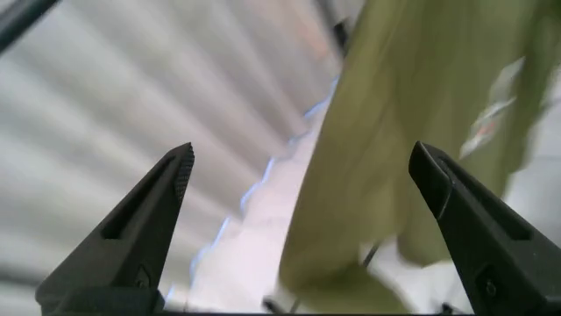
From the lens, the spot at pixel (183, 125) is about 113.1 centimeters away.
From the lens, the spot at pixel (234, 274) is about 130.7 centimeters away.
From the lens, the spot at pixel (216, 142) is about 125.0 centimeters away.
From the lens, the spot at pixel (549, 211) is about 88.3 centimeters away.
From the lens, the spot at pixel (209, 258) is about 141.8 centimeters away.
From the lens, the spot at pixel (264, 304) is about 113.0 centimeters away.
